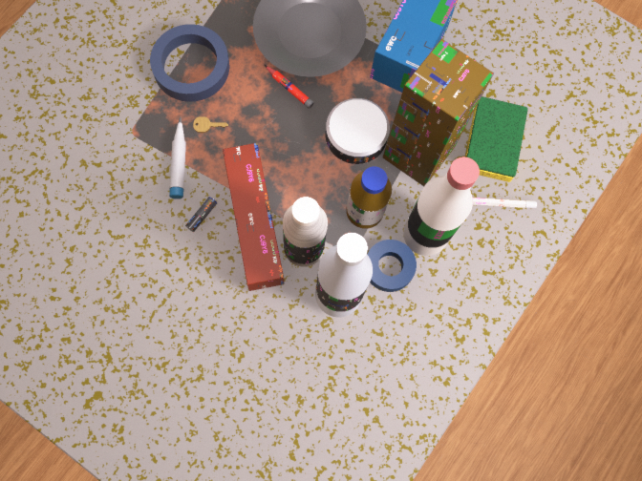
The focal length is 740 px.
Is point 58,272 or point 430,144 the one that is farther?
point 58,272

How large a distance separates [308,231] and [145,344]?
0.873 feet

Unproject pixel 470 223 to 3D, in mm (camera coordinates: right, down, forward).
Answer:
(199, -22, 985)

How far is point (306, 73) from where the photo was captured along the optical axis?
1.021 metres

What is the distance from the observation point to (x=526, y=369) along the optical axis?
70.08 inches

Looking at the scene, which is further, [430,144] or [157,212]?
[157,212]

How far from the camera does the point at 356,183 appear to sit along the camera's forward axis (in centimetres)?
89.1

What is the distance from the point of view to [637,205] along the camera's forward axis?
1905mm

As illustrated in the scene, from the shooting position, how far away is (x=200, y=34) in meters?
1.021

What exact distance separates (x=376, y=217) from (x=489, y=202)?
0.162 metres

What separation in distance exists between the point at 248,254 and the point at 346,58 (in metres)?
0.319

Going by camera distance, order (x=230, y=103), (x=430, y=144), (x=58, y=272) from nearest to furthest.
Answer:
(x=430, y=144), (x=58, y=272), (x=230, y=103)

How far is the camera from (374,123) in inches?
38.63

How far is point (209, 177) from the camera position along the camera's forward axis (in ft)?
3.247

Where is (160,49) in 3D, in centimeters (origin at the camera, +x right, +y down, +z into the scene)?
(-22.1, -26.5, 101.3)

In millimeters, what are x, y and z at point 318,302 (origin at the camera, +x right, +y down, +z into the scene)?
(-3, 78, 929)

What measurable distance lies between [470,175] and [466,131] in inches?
11.15

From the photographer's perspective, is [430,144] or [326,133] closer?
[430,144]

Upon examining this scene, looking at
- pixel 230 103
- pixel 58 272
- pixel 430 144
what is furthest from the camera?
pixel 230 103

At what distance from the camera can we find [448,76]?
807 mm

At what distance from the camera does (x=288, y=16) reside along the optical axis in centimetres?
105.6

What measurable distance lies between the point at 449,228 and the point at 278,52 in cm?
37.3

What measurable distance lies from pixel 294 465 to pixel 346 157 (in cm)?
39.9
